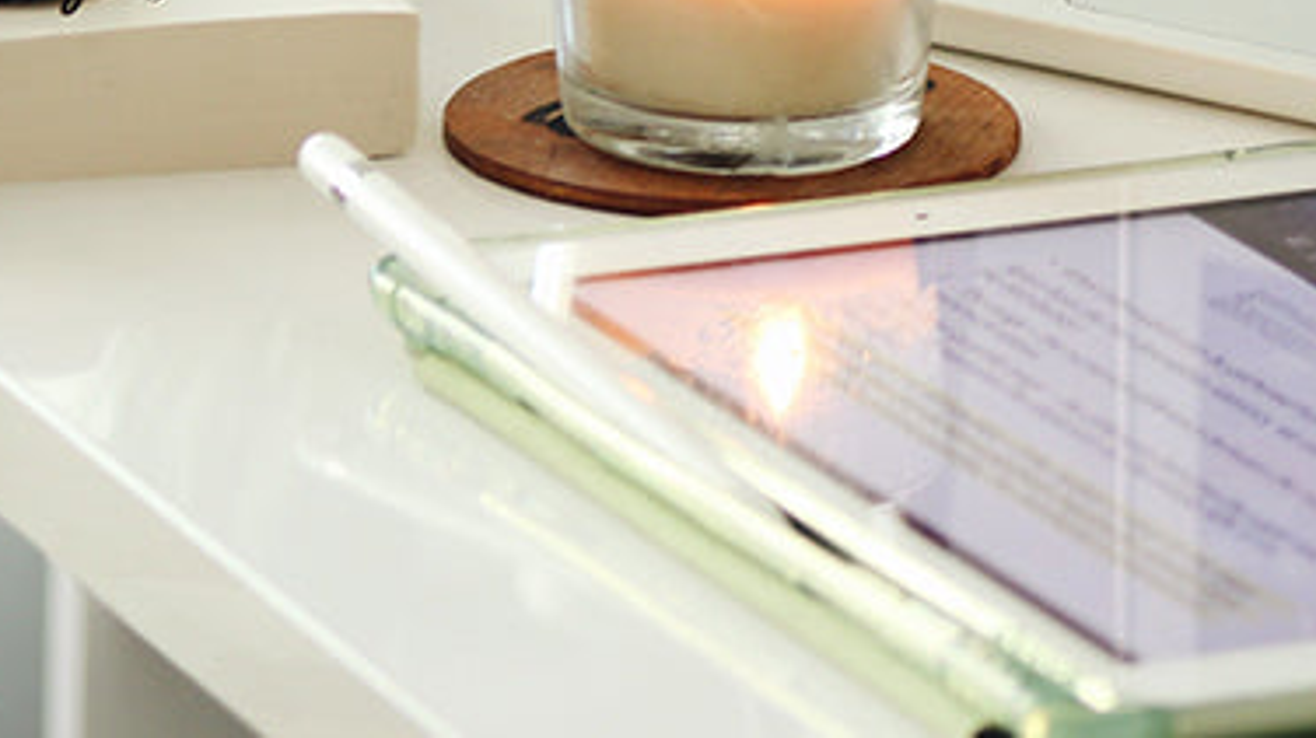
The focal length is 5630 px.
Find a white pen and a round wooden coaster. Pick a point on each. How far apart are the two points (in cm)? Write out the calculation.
White pen: at (498, 302), depth ≈ 89.8 cm
Round wooden coaster: at (600, 180), depth ≈ 99.7 cm
Offset across the image ≈ 2.4 cm
Depth offset = 99.7 − 89.8 = 9.9 cm
Total distance = √(offset across the image² + depth offset²) = √(2.4² + 9.9²) = 10.2 cm
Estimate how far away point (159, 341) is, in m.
0.94
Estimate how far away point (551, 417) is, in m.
0.90
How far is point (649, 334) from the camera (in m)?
0.90
